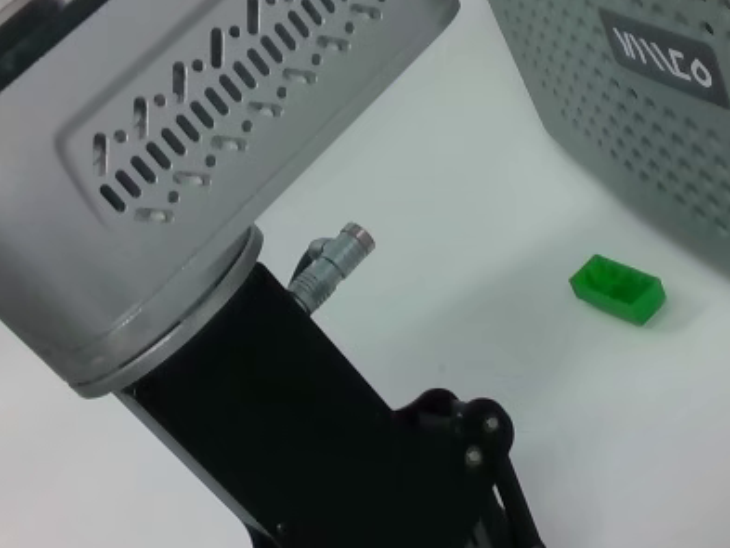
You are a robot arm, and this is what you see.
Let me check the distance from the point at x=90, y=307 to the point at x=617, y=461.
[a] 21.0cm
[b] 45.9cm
[a]
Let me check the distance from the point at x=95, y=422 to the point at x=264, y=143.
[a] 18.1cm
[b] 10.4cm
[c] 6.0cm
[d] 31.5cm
[d]
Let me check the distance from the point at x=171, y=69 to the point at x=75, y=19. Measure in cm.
1.7cm
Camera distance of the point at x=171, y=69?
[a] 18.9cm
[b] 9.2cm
[a]
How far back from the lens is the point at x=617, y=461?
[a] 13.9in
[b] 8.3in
[a]
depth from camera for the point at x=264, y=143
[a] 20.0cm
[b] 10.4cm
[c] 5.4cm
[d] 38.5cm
[a]
